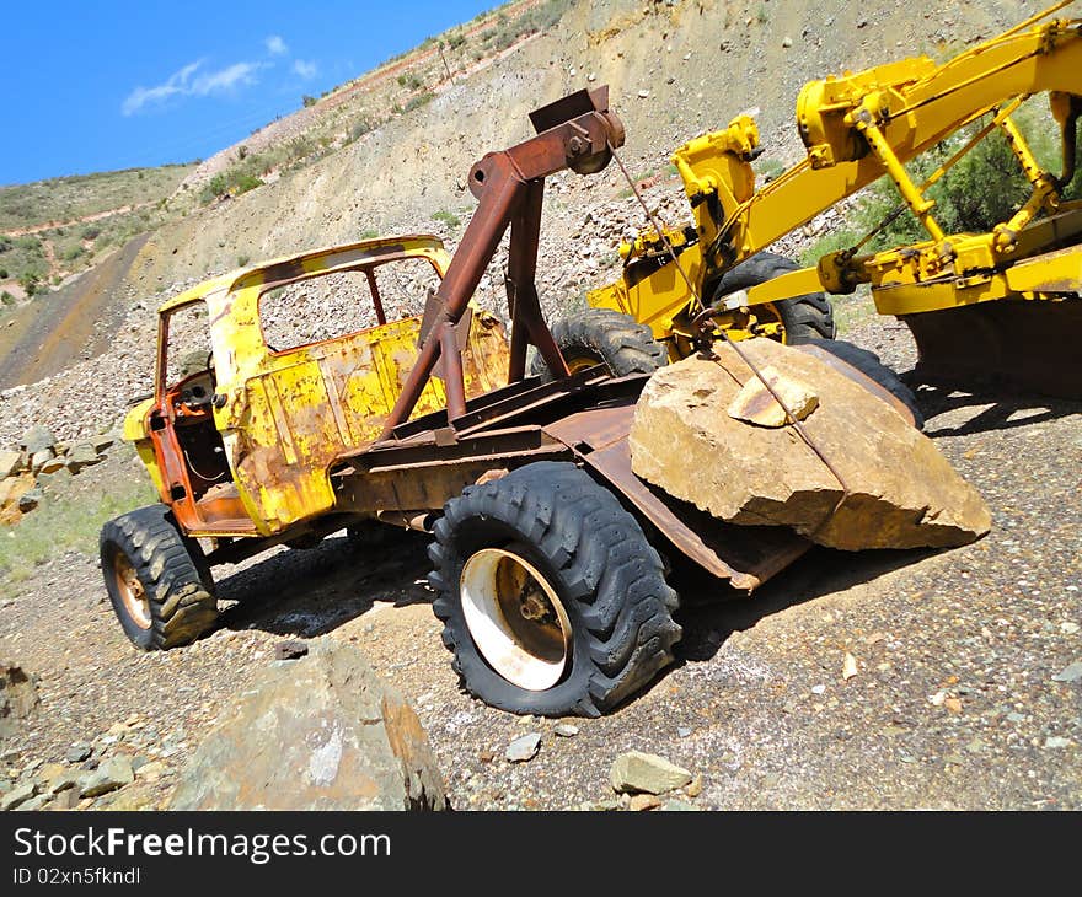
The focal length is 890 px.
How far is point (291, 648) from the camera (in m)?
5.07
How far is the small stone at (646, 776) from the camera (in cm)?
296.5
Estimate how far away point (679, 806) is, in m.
2.82
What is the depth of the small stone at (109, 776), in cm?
409.0
